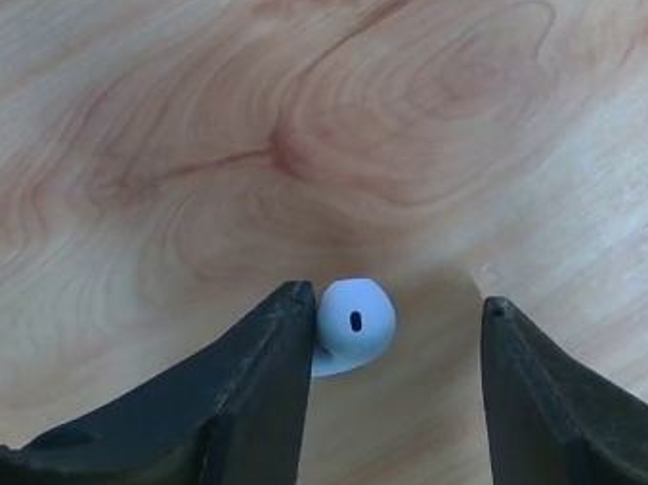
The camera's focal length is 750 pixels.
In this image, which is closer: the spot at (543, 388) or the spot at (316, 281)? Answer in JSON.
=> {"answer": "spot at (543, 388)"}
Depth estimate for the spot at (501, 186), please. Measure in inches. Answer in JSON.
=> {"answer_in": 5.9}
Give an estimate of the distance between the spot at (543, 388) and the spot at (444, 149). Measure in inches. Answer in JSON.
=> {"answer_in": 2.7}
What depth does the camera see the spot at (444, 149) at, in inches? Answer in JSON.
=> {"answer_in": 5.9}
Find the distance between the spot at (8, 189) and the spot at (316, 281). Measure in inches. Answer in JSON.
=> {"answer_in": 2.5}
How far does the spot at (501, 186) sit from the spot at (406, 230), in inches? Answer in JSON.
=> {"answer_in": 0.8}
